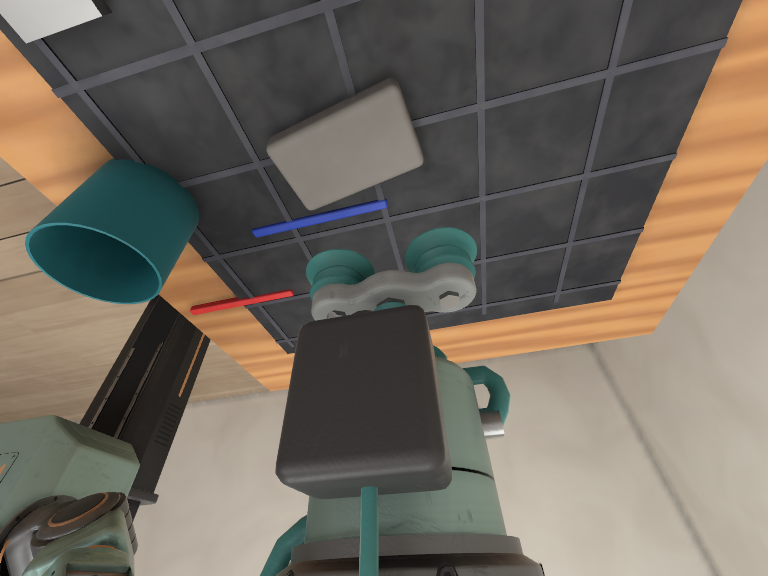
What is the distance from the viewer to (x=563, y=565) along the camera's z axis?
143.4 cm

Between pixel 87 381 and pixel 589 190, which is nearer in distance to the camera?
pixel 589 190

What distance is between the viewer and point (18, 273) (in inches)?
56.52

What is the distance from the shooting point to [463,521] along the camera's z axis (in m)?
0.07

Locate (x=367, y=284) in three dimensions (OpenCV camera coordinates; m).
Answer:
(-0.007, -0.001, 0.134)

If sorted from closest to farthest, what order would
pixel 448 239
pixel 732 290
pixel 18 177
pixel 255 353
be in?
pixel 448 239 → pixel 255 353 → pixel 732 290 → pixel 18 177

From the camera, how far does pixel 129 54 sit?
236 mm

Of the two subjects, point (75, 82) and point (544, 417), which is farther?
point (544, 417)

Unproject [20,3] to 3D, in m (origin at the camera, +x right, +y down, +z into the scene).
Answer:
(-0.227, -0.177, 0.205)

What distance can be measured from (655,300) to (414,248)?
52.1 cm

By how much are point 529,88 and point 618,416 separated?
205.7 centimetres

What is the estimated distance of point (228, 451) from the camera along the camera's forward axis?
2.14 m

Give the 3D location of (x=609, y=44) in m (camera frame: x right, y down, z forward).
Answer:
(0.168, -0.181, 0.244)

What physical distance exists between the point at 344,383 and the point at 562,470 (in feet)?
6.70

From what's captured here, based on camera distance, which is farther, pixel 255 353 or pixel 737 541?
pixel 737 541

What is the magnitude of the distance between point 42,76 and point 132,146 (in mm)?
64

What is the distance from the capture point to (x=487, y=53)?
0.803 ft

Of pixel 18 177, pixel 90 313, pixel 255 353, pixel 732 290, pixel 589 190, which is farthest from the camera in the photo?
pixel 90 313

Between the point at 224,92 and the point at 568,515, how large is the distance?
202.7cm

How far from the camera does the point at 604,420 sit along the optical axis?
1.76 metres

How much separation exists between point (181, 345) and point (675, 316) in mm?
1732

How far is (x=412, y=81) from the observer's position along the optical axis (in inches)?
10.10

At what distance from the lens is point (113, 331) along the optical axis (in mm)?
1772
